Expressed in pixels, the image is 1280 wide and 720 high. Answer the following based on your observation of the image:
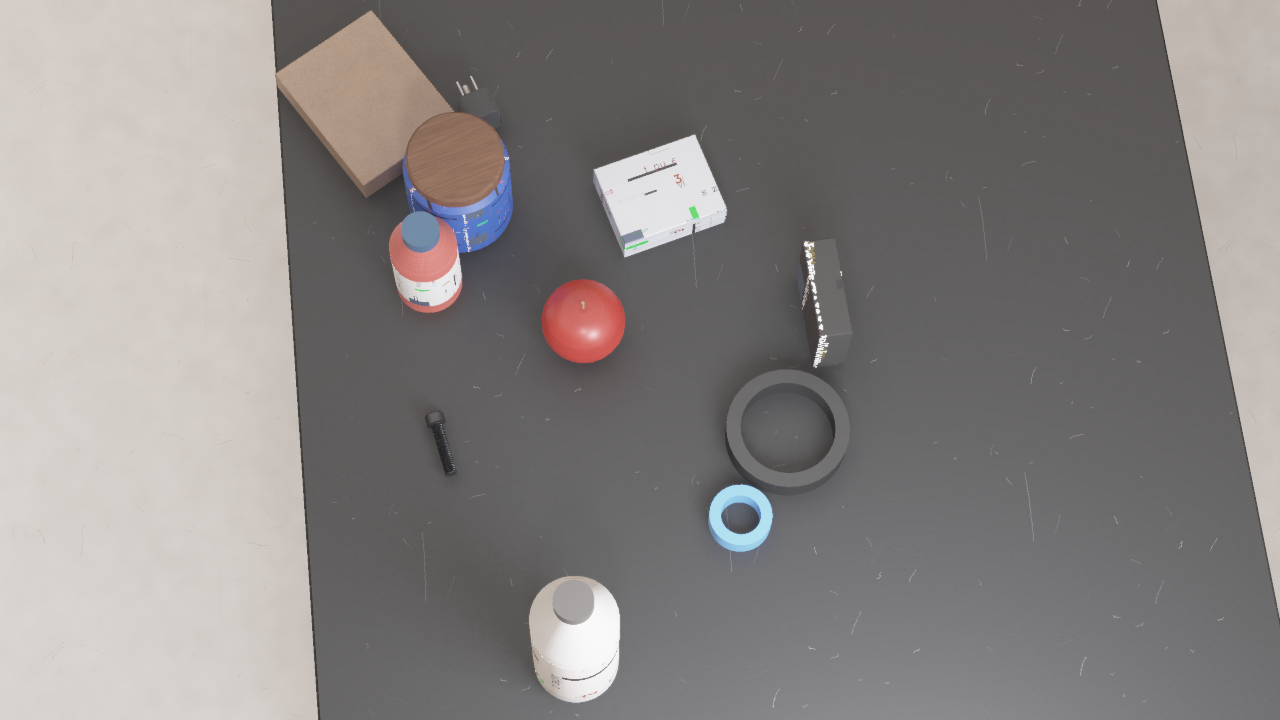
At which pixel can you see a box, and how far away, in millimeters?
[824,302], 1980 millimeters

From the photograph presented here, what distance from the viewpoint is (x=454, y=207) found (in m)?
1.983

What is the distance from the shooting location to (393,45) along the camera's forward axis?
6.900ft

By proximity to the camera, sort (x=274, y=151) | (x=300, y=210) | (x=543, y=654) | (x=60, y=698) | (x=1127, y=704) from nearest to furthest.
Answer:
(x=543, y=654) < (x=1127, y=704) < (x=300, y=210) < (x=60, y=698) < (x=274, y=151)

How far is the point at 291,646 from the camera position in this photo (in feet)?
9.013

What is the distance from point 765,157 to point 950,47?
19.1cm

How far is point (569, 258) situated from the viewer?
206.9 cm

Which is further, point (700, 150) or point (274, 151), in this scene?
point (274, 151)

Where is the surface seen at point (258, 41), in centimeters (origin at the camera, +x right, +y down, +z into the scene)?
(-45.8, -38.2, 299.6)

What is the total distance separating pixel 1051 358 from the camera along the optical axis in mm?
2045

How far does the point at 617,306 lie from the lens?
6.569 feet

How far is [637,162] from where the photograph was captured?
206.8cm

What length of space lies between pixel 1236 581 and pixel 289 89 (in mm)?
872

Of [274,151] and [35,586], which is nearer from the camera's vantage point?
[35,586]

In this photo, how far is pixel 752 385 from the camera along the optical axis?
2.008 m

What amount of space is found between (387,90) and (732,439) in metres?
0.417

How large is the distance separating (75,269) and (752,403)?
115.5 cm

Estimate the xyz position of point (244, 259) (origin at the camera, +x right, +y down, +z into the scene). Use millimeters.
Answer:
(-459, -117, 2901)
